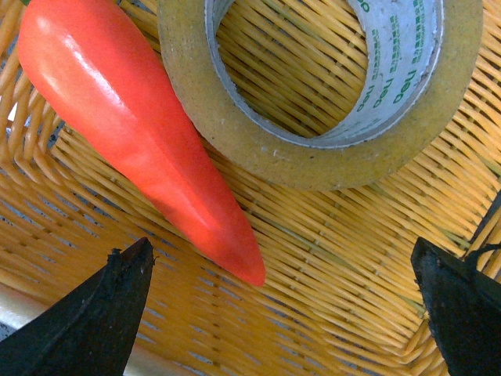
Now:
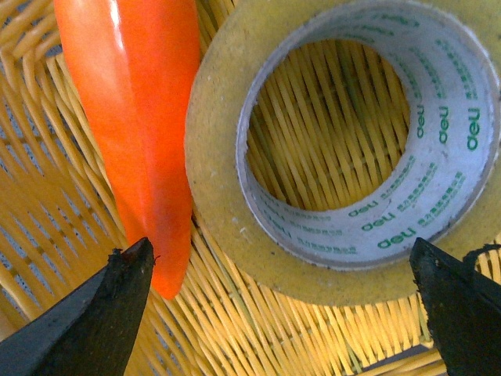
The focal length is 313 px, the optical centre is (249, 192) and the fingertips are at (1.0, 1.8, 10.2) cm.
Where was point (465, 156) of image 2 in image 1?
out of view
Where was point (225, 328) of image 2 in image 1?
[326, 283]
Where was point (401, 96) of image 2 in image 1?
out of view
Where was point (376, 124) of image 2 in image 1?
[328, 30]
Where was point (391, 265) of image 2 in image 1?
[414, 106]
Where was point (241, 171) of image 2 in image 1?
[243, 106]
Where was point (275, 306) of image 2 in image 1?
[353, 234]
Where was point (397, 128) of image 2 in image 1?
[346, 21]
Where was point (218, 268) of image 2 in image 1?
[285, 234]
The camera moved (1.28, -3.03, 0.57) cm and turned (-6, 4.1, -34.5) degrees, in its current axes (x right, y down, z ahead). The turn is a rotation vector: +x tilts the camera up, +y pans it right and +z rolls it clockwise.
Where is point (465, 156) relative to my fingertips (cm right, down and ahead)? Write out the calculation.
Same point in image 1: out of view, so can't triangulate
Estimated depth: about 10.6 cm
Right of the camera = (x - centre x) * depth / focal length = (465 - 249) * 10.6 / 313 = 7.3 cm
Down from the camera = (y - centre y) * depth / focal length = (156 - 192) * 10.6 / 313 = -1.2 cm
Offset = (right, down, depth) - fingertips = (7.3, -1.2, 10.6) - (1.0, 1.8, 10.2) = (6.3, -3.0, 0.4) cm
Would the fingertips close on that exact spot? no
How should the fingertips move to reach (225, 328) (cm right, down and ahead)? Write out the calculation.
Same point in image 1: (326, 283)
Lens distortion: small
Corrected for the turn = (326, 283) rotated by (6, -4.1, 34.5) degrees = (249, 269)
Shift in y = 269 - 328 = -59 px
Pixels from centre = 269 - 192 = 77 px
Depth = (focal length * move down - pixels from centre * move ahead) / shift = (313 * (-3.03) - 77 * 0.57) / (-59) = (-948.39 - 43.89) / (-59) = -992.28 / (-59) = 16.8 cm
Right of the camera = (x - centre x) * depth / focal length = (225 - 249) * 16.8 / 313 = -1.3 cm
Down from the camera = (y - centre y) * depth / focal length = (328 - 192) * 16.8 / 313 = 7.3 cm
Offset = (right, down, depth) - fingertips = (-1.3, 7.3, 16.8) - (1.0, 1.8, 10.2) = (-2.3, 5.5, 6.6) cm
Would the fingertips close on that exact spot? no
